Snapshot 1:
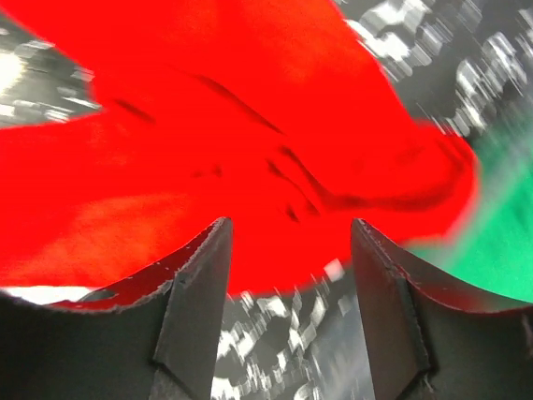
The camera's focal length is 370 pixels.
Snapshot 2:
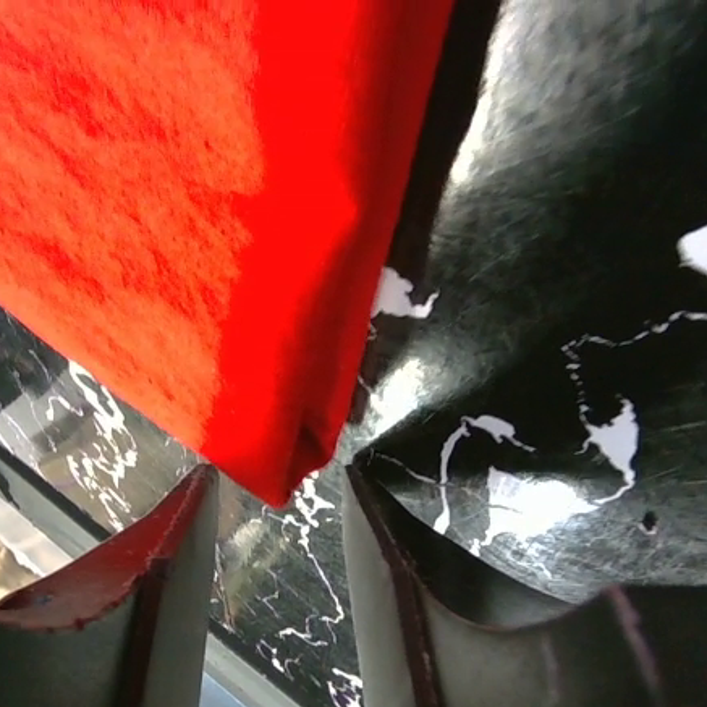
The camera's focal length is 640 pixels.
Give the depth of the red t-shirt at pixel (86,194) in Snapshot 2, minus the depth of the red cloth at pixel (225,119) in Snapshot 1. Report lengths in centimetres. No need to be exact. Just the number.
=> -15
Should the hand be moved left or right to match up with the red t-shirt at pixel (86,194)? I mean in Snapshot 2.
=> left
